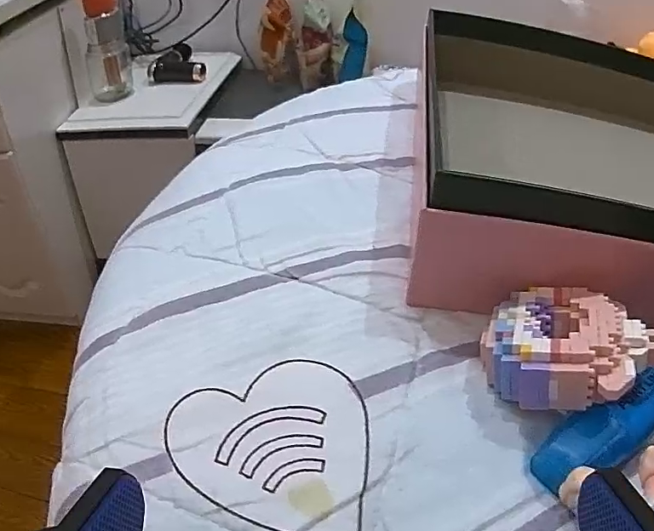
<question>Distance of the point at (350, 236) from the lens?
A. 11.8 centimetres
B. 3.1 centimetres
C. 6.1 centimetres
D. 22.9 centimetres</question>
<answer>D</answer>
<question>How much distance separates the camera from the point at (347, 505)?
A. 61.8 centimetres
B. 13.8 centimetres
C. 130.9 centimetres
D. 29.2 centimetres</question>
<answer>B</answer>
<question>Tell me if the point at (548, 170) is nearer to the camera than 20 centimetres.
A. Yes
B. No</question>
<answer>B</answer>
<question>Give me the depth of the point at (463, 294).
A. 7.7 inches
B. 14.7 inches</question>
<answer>A</answer>
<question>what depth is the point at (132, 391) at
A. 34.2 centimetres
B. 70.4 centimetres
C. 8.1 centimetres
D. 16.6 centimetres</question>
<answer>D</answer>
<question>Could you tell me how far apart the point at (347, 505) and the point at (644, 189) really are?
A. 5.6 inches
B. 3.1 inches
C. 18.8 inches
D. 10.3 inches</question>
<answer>D</answer>
